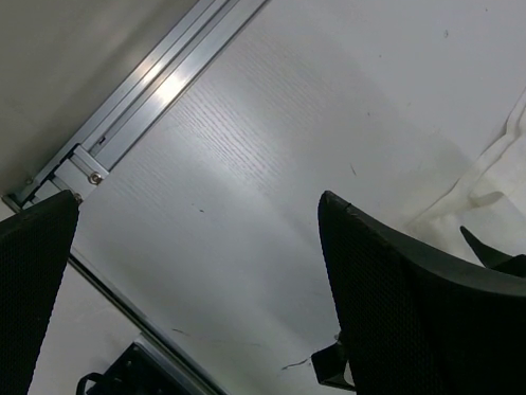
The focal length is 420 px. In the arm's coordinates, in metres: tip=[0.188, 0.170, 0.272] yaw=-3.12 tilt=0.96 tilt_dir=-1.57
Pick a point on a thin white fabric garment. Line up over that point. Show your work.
Thin white fabric garment: at (500, 200)
Going straight down, the gripper lands at: (200, 186)
Error right in the picture ≈ 0.302 m
Error up in the picture ≈ -0.014 m
Picture right, in the arm's axes = (cos(yaw), sin(yaw)) = (cos(-3.12), sin(-3.12)) = (-1.000, -0.022)
Picture up, in the arm's axes = (-sin(yaw), cos(yaw)) = (0.022, -1.000)
Move = error right * picture right + error up * picture up = 0.302 * (-1.000, -0.022) + (-0.014) * (0.022, -1.000) = (-0.302, 0.007) m
New position = tip + move = (0.188, 0.170) + (-0.302, 0.007) = (-0.114, 0.177) m
Length of the move = sqrt((-0.302)^2 + 0.007^2) = 0.302 m
Lined up before moving (within 0.02 m)? 0.302 >= 0.02, so no
